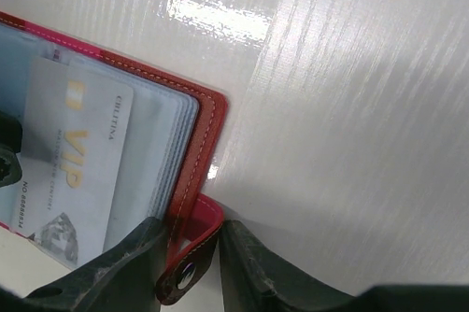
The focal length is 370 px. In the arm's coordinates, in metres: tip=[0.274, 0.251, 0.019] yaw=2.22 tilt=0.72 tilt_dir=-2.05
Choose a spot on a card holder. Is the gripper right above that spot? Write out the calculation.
Card holder: at (193, 217)
Going straight down, the gripper lands at: (195, 224)
Gap right in the image ≈ 0.000 m
Gap up in the image ≈ 0.003 m
Image right, in the arm's axes = (cos(yaw), sin(yaw)) = (cos(2.22), sin(2.22)) = (-0.605, 0.797)
Image up, in the arm's axes = (-sin(yaw), cos(yaw)) = (-0.797, -0.605)
Move = gap right · image right + gap up · image up = 0.000 · (-0.605, 0.797) + 0.003 · (-0.797, -0.605) = (-0.002, -0.002) m
New position = tip + move = (0.274, 0.251) + (-0.002, -0.002) = (0.272, 0.249) m
Length of the move = √((-0.002)² + (-0.002)²) = 0.003 m
Lined up (within 0.02 m)? 0.003 < 0.02, so yes
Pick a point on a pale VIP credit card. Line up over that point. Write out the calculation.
Pale VIP credit card: at (77, 113)
Going straight down, the gripper lands at: (195, 224)
Gap right in the image ≈ -0.052 m
Gap up in the image ≈ 0.043 m
Image right, in the arm's axes = (cos(yaw), sin(yaw)) = (cos(2.22), sin(2.22)) = (-0.605, 0.797)
Image up, in the arm's axes = (-sin(yaw), cos(yaw)) = (-0.797, -0.605)
Move = gap right · image right + gap up · image up = -0.052 · (-0.605, 0.797) + 0.043 · (-0.797, -0.605) = (-0.003, -0.067) m
New position = tip + move = (0.274, 0.251) + (-0.003, -0.067) = (0.271, 0.184) m
Length of the move = √((-0.003)² + (-0.067)²) = 0.067 m
Lined up before the move (within 0.02 m)? 0.067 ≥ 0.02, so no
